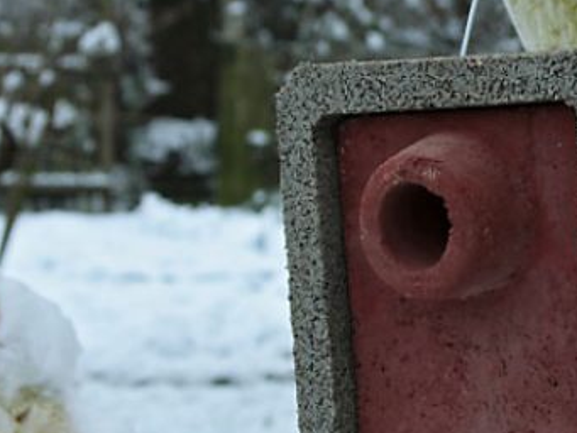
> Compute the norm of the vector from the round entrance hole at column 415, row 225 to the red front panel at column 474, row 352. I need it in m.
Just about 0.06 meters.
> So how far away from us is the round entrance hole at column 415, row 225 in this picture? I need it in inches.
Somewhere near 38 inches.
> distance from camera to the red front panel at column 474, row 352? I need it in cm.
About 97 centimeters.
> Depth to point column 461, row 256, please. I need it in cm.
It's about 91 centimeters away.
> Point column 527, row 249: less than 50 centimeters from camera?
no
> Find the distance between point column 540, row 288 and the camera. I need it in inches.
I'd estimate 37 inches.
